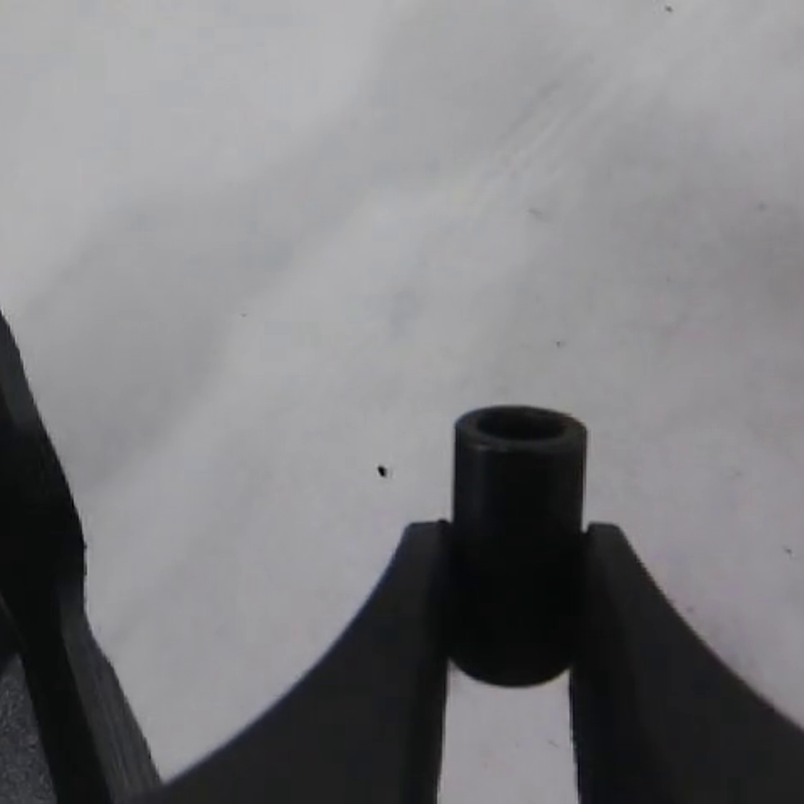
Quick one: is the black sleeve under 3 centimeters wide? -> Yes.
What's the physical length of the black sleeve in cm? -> The overall length of the black sleeve works out to 3.9 centimeters.
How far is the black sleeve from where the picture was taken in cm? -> The distance between the lens and the black sleeve is 10.5 centimeters.
